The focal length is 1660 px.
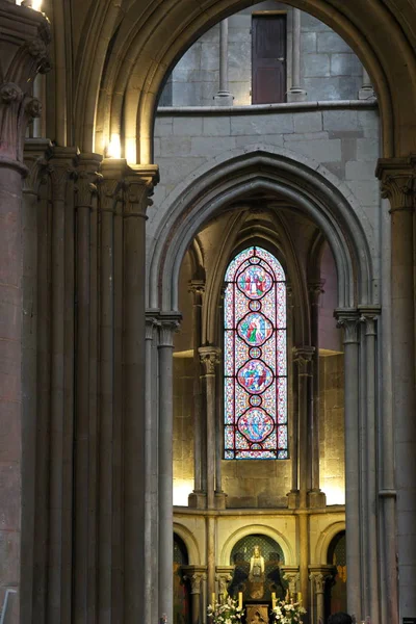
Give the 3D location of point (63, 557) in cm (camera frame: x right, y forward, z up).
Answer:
(-138, 1597, -236)

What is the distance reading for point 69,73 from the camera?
1677cm

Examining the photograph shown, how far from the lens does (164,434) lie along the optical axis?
27531mm

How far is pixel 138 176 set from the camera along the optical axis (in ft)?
57.7

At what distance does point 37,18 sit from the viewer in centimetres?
1112

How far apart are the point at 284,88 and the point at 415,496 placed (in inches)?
529

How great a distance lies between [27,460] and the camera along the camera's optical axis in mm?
15453

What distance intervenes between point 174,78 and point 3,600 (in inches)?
751

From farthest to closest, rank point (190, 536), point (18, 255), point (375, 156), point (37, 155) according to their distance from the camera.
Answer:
point (190, 536) → point (375, 156) → point (37, 155) → point (18, 255)

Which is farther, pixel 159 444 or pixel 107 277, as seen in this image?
pixel 159 444

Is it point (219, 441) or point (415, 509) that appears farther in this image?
point (219, 441)

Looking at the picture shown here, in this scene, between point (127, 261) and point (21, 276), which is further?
point (127, 261)

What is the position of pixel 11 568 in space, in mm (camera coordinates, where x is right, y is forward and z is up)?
(-1280, 10852, -1674)

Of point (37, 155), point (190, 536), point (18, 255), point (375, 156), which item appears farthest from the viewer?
point (190, 536)

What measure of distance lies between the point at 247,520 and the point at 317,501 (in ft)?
4.86

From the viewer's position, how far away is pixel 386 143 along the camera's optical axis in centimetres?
1783

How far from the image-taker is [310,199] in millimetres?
27578

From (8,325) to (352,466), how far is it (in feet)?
54.5

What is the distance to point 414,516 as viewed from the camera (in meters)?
16.9

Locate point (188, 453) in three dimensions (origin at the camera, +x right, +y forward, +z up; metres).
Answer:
(-0.39, 33.78, -2.88)

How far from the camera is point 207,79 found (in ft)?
94.9

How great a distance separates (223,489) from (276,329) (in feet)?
11.3

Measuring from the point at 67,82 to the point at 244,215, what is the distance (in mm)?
16133
